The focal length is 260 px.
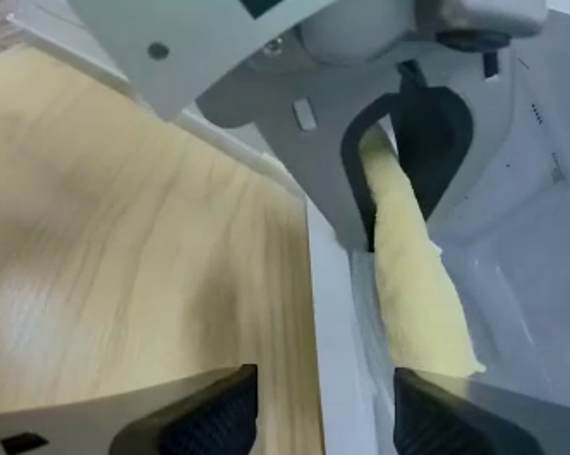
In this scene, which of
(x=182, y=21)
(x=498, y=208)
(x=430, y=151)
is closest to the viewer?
(x=182, y=21)

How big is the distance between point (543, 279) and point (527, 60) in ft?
0.827

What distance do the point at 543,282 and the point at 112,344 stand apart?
407mm

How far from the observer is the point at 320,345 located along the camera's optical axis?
134mm

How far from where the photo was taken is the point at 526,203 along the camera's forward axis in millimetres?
244

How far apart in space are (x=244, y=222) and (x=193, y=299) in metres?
0.074

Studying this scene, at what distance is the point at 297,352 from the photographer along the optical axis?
0.149 metres

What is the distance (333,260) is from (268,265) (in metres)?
0.047

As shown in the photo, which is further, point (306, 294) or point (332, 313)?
point (306, 294)

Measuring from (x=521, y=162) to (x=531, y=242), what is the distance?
0.112 meters

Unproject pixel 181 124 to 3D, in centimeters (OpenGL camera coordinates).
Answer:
(-9.4, 9.1, -22.1)

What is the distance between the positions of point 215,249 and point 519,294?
0.353 meters

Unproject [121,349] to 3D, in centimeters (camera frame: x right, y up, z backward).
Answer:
(-7.7, -5.5, -10.5)

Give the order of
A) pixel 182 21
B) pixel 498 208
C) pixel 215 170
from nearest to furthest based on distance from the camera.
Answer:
pixel 182 21 < pixel 215 170 < pixel 498 208

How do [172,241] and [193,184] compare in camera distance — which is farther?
[193,184]

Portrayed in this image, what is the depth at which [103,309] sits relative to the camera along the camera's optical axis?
11.1 cm

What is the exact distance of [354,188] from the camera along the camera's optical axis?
0.381ft

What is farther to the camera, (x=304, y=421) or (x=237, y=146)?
(x=237, y=146)

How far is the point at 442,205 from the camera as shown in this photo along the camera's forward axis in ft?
0.390

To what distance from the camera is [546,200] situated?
22.6 cm

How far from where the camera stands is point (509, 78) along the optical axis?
8.1cm

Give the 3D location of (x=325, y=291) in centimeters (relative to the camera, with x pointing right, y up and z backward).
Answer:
(2.4, -3.9, -15.4)

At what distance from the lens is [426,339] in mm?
87
